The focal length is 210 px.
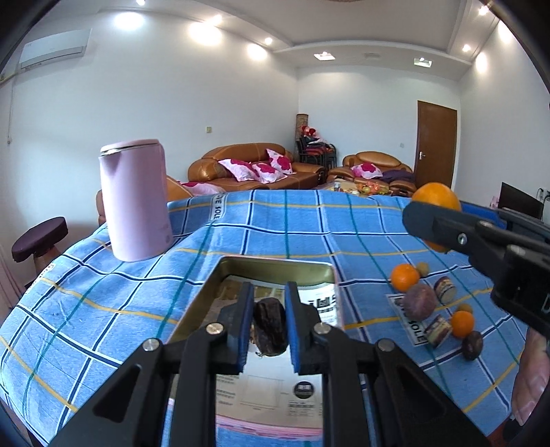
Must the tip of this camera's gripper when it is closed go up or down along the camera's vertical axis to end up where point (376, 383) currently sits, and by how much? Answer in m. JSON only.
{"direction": "down", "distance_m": 0.017}

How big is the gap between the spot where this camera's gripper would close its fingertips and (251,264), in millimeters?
148

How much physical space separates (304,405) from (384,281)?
0.732 ft

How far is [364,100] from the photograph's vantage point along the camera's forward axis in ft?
10.66

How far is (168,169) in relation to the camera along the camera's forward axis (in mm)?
2165

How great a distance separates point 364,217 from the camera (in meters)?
0.45

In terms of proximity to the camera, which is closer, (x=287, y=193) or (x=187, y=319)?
(x=187, y=319)

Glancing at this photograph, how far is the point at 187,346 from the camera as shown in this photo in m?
0.07

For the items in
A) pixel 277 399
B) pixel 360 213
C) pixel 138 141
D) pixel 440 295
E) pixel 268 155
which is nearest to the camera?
pixel 277 399

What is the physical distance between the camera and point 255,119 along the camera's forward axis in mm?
3080

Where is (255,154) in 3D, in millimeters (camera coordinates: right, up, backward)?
(-191, 1183, -2905)

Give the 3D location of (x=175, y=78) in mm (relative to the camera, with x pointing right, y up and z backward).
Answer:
(-1103, 1846, -1786)

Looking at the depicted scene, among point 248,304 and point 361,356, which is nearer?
point 361,356

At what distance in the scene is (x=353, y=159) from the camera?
347.4cm

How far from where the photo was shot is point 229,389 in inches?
5.88

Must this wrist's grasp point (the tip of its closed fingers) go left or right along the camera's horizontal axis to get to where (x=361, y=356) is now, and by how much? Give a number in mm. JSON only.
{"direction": "right", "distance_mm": 35}

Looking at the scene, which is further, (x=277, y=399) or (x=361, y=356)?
(x=277, y=399)

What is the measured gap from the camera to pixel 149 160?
0.30 metres

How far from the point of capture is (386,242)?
39.5cm

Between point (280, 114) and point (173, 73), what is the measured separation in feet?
7.62

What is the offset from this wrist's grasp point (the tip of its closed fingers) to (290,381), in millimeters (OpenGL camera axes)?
(20, -99, -28)

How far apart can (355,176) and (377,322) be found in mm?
3313

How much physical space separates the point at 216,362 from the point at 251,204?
0.41 metres

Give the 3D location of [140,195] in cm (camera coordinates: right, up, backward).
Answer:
(-21.7, 6.8, -30.5)

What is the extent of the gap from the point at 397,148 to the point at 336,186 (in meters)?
2.66

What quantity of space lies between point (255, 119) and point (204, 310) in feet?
11.48

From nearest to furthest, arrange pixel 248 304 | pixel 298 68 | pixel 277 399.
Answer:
1. pixel 248 304
2. pixel 277 399
3. pixel 298 68
